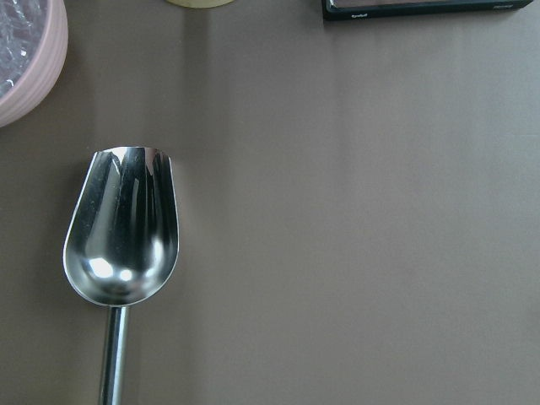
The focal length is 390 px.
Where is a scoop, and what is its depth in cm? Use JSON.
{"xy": [123, 229], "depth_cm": 35.6}
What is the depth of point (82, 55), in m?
0.384
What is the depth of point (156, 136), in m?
0.384
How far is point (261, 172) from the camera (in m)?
0.388
